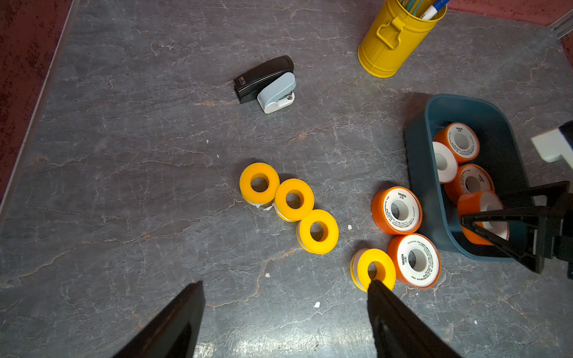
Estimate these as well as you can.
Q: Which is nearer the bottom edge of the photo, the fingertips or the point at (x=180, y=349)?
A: The point at (x=180, y=349)
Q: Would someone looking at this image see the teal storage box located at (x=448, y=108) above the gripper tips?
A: Yes
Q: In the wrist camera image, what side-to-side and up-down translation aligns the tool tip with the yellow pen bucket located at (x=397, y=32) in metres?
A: Right: 0.183 m, up: 0.137 m
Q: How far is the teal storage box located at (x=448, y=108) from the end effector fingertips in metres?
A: Roughly 0.426 m
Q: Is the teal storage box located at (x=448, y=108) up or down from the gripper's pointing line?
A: Up
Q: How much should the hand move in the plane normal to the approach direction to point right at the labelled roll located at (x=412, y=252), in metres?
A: Right: 0.208 m, down: 0.161 m
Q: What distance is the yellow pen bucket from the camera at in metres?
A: Roughly 0.326 m
